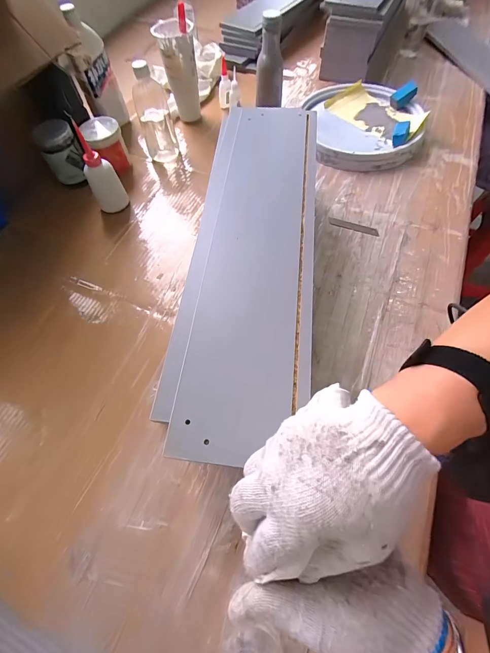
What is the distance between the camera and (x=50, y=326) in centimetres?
80.7

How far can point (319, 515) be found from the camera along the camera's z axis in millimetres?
176

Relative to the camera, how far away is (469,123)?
2.365 ft

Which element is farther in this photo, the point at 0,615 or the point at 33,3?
the point at 33,3

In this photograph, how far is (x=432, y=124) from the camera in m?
0.747

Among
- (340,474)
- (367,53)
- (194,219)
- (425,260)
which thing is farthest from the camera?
(367,53)

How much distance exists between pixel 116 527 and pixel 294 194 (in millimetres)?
645

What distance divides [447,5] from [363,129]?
86.8 cm

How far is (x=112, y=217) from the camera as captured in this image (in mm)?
665

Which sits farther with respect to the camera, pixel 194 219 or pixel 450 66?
pixel 450 66

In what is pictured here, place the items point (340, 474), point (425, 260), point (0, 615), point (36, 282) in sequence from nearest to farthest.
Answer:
point (340, 474)
point (0, 615)
point (425, 260)
point (36, 282)

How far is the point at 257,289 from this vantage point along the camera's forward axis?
786mm

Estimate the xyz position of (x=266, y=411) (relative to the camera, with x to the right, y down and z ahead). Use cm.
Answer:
(5.4, 21.8, 78.5)

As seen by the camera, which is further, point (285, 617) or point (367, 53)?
point (367, 53)

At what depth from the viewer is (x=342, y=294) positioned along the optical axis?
53.1cm

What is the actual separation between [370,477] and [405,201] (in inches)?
24.92

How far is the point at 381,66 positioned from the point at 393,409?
51.95 inches

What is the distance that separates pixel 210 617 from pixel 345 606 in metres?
0.212

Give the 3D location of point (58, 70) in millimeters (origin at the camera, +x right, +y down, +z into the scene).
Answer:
(-383, -526, 630)

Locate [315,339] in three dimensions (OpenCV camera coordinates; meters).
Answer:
(0.111, 0.020, 0.484)

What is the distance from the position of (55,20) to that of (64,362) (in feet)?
2.488

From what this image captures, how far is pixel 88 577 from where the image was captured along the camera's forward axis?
355mm

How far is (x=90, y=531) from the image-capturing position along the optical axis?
0.377 metres
